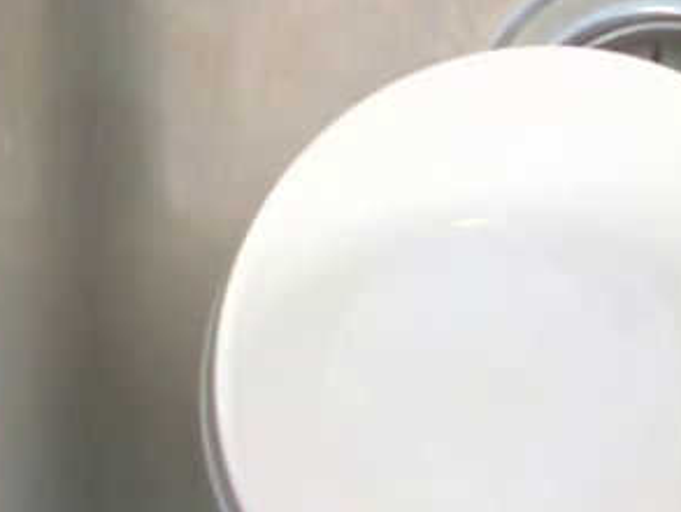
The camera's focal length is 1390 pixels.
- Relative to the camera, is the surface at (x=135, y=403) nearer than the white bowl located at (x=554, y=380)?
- no
